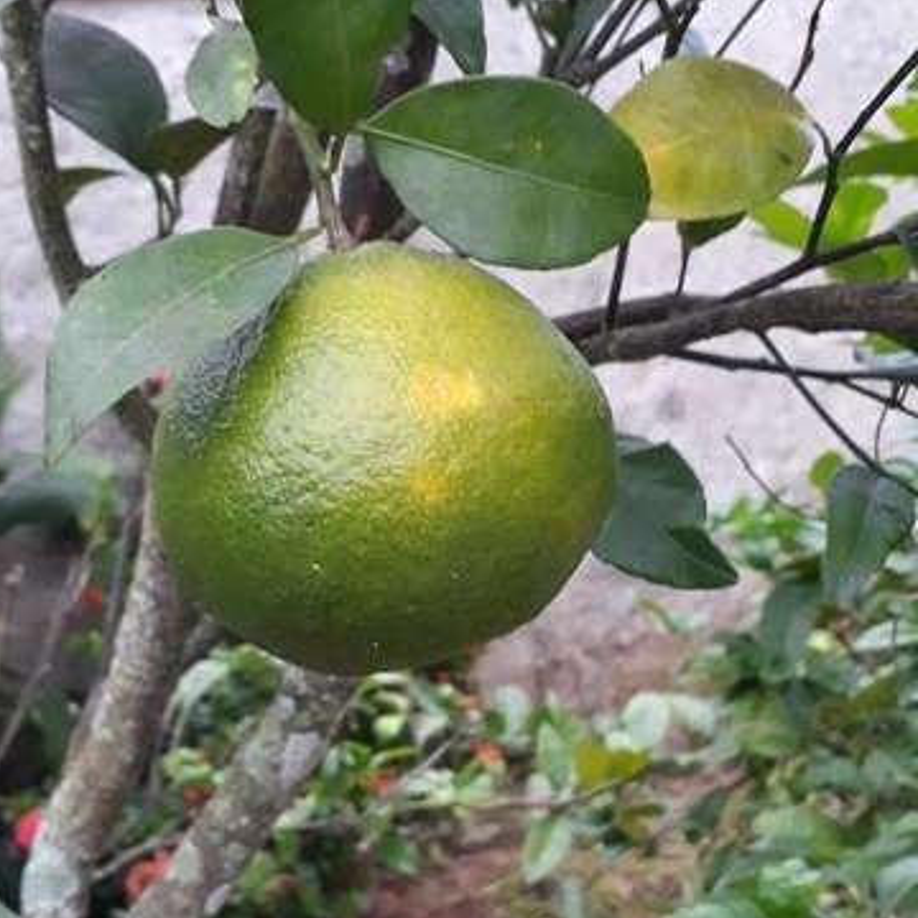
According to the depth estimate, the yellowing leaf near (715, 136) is 53.7 centimeters from the camera.
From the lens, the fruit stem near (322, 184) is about 45.7 centimeters away.
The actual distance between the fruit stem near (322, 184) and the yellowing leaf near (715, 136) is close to 11.4 centimeters.
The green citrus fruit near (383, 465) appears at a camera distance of 45.4 centimeters.
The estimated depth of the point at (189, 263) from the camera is 43.5 centimeters.
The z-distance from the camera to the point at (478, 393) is 45.5 centimeters.
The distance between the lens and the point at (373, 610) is 46.2 centimeters.
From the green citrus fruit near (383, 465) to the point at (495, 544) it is 2.6 centimeters.
